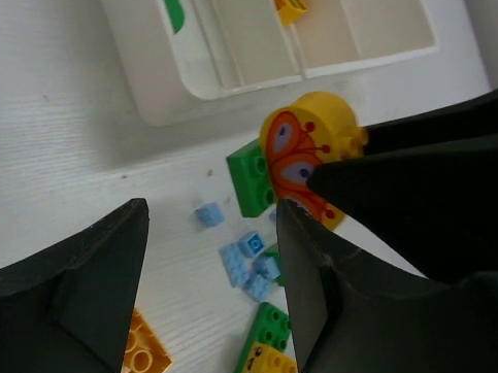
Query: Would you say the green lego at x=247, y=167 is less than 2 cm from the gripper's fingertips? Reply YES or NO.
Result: NO.
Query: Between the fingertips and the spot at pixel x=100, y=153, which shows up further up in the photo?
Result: The spot at pixel x=100, y=153.
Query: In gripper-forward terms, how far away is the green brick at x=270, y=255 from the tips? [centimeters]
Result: 6.5
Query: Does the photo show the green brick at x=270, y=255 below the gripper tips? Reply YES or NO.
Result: YES.
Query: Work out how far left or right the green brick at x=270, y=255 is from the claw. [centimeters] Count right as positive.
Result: 3.6
